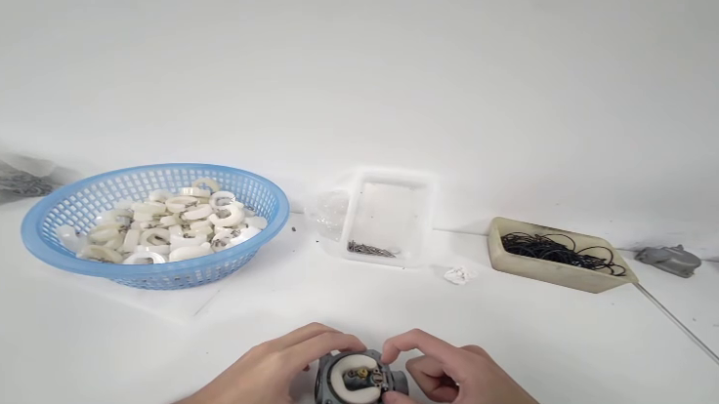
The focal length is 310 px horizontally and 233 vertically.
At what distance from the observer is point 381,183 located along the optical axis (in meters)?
0.494

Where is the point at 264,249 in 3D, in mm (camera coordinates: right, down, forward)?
(-138, 91, 428)

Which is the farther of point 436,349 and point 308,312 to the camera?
point 308,312

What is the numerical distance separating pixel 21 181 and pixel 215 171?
0.313 m

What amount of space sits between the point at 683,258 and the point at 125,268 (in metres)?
0.792

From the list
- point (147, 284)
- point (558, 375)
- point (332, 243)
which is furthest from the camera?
point (332, 243)

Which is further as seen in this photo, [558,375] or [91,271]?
[558,375]

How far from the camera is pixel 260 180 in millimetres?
446

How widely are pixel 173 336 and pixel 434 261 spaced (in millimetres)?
362

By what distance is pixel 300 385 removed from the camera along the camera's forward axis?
0.264 m

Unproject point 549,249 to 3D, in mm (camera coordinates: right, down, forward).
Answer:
(286, 97, 500)

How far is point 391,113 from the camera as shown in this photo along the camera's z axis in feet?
3.905

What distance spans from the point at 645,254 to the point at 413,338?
551 mm

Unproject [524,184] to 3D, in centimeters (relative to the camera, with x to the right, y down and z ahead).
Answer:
(51.0, -6.8, 104.3)

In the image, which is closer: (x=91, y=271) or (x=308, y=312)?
(x=91, y=271)

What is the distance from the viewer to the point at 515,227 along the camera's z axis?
1.748 feet

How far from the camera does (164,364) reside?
0.254 meters

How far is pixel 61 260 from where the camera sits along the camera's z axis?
247 millimetres

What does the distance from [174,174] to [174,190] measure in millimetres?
33

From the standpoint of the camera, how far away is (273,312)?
33.2 centimetres

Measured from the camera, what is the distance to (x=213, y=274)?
0.328 meters

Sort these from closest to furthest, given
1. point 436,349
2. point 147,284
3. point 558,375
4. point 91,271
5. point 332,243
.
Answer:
point 436,349 → point 91,271 → point 147,284 → point 558,375 → point 332,243

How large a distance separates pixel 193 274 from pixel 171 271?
0.097 feet
